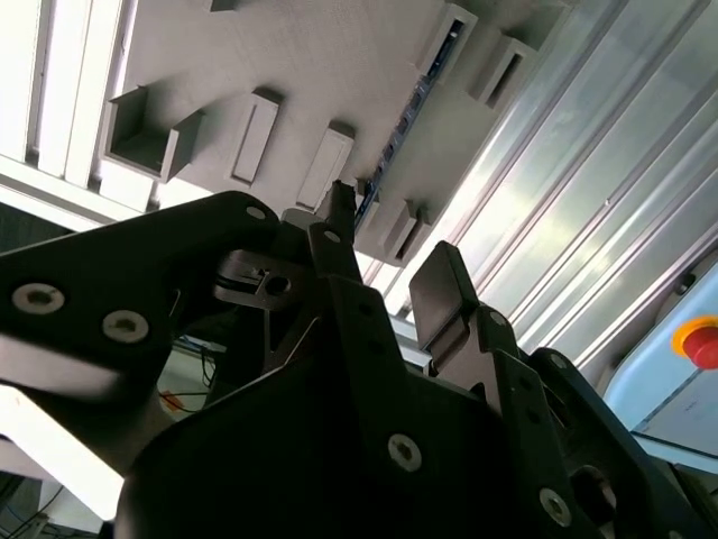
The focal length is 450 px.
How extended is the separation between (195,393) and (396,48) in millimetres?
1318

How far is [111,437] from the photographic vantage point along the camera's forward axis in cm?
6.1

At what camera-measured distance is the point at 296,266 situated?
105 millimetres

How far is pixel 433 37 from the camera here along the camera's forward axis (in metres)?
0.236

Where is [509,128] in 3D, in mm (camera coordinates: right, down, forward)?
(94, -85, 272)

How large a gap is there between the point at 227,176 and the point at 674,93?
0.273 meters

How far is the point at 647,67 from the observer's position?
0.253 m

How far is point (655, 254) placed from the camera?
0.316 meters

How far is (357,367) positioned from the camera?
0.242 ft

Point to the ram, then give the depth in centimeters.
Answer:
[402, 118], 25.9 centimeters

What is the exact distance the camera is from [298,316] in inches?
3.91

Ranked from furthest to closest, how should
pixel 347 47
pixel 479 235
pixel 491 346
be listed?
pixel 479 235 → pixel 347 47 → pixel 491 346

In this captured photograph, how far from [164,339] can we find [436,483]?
0.045 m

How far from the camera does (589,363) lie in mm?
370

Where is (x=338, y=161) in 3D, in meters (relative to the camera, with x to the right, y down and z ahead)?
(-0.012, -0.064, 0.269)

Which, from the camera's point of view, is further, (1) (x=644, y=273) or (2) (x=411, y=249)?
(1) (x=644, y=273)

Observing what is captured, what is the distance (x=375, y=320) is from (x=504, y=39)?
0.213 metres

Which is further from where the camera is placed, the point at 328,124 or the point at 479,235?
the point at 479,235
